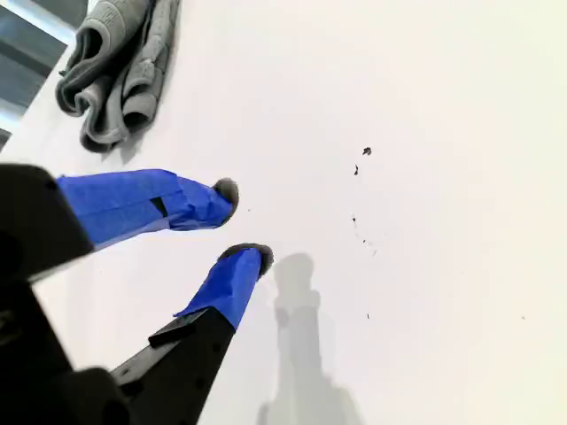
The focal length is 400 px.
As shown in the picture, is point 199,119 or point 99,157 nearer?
point 199,119

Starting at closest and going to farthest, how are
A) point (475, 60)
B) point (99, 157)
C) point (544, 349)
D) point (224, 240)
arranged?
point (544, 349) → point (475, 60) → point (224, 240) → point (99, 157)

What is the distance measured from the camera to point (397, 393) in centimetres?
11.6

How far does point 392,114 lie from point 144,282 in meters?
0.16

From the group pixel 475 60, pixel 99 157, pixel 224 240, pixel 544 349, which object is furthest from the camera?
pixel 99 157

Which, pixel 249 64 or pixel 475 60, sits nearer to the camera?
pixel 475 60

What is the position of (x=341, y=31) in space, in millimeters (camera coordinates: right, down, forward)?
(26, -87, 194)

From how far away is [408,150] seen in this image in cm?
14.3

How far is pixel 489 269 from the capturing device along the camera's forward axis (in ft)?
0.37

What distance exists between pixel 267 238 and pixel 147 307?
0.09 metres

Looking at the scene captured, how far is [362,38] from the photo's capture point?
0.18m

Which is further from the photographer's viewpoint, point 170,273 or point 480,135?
point 170,273

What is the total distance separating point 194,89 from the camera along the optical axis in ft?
0.92

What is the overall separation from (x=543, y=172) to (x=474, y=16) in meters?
0.07

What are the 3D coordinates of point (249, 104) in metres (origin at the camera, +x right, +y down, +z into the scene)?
(-0.021, -0.060, 0.224)

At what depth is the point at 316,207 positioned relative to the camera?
0.534 feet

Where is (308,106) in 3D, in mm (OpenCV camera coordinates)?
(10, -50, 189)

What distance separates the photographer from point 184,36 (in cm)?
33.3

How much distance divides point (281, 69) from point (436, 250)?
13.8 cm

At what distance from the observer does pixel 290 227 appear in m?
0.17

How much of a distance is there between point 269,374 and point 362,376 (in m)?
0.04

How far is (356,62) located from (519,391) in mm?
139

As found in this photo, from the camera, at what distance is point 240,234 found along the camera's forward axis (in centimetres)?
18.8
